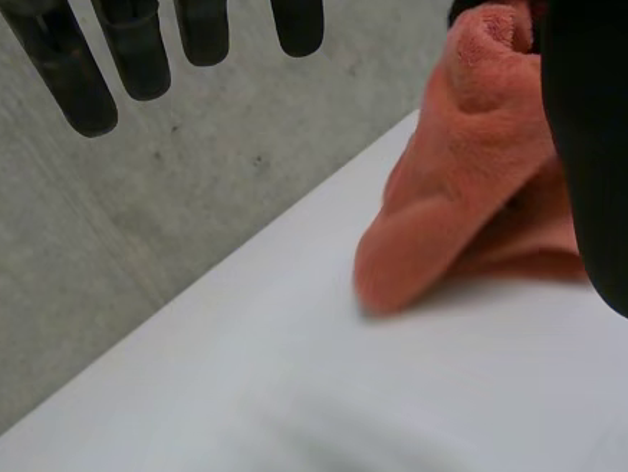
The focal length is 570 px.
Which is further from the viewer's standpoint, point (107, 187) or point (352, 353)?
point (107, 187)

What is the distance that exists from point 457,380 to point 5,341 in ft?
1.650

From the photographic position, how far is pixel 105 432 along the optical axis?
18.38 inches

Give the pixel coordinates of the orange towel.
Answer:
(453,190)

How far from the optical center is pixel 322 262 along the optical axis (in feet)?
1.763

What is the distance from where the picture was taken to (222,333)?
520 millimetres

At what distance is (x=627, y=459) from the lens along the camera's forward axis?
0.219 m

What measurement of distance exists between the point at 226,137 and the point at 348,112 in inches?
7.73

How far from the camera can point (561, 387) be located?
26.7 cm

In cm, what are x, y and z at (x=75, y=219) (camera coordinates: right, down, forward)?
(-26.8, -1.9, 63.1)

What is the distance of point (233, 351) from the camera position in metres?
0.474

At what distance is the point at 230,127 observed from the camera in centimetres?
72.5

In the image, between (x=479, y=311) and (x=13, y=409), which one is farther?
(x=13, y=409)

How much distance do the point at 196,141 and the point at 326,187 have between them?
18.2cm

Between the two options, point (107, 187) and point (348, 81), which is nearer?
point (107, 187)

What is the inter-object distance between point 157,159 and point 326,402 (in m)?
0.430

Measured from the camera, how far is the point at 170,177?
27.02 inches

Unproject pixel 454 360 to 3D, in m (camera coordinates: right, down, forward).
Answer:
(0.080, 0.071, 0.321)
